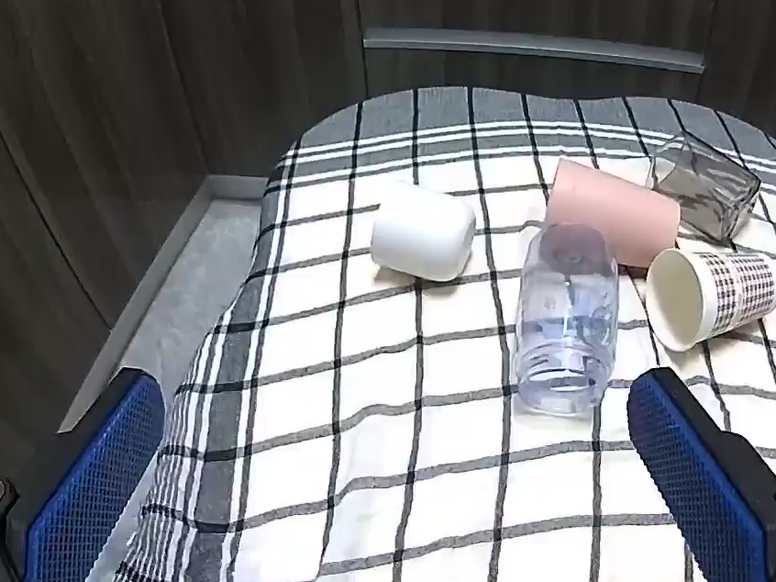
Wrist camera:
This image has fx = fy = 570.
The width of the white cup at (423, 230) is 7 cm.
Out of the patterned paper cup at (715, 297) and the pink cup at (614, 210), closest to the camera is the patterned paper cup.
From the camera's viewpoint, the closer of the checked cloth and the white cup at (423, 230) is the checked cloth.
